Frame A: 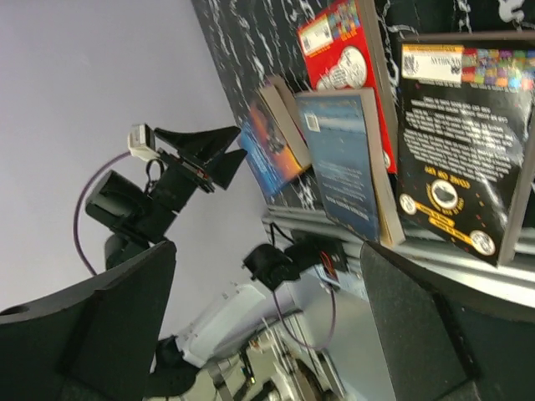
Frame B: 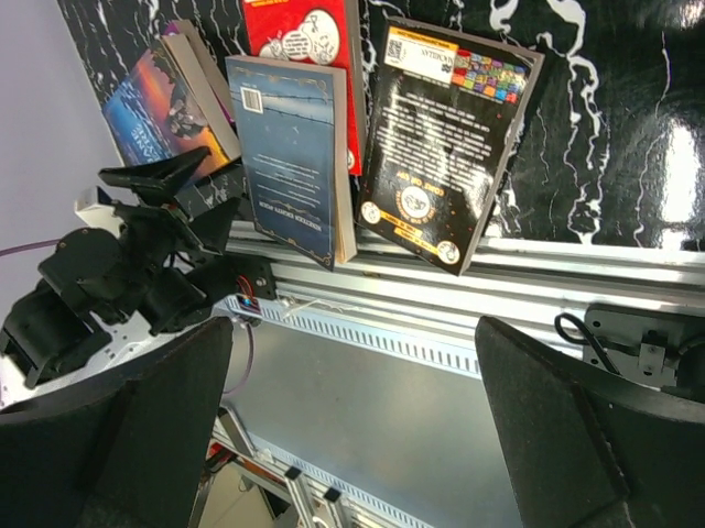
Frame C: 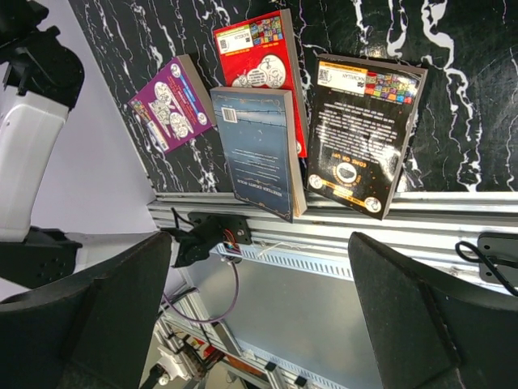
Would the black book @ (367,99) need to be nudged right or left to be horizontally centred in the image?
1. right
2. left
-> 2. left
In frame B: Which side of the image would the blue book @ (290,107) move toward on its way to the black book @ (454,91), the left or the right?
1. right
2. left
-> 1. right
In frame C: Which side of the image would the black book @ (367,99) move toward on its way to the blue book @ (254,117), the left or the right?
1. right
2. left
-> 2. left
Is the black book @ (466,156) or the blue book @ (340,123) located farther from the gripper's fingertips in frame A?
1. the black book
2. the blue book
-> 2. the blue book
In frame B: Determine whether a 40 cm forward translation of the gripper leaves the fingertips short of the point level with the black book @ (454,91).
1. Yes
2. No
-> 2. No
